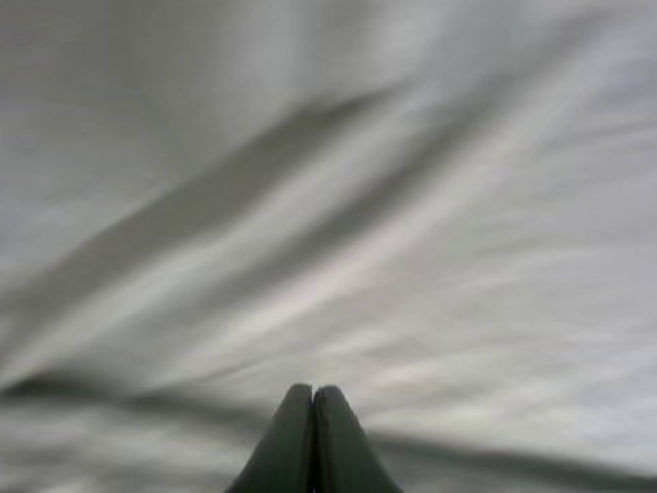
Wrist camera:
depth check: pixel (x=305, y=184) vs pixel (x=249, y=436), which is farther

pixel (x=249, y=436)

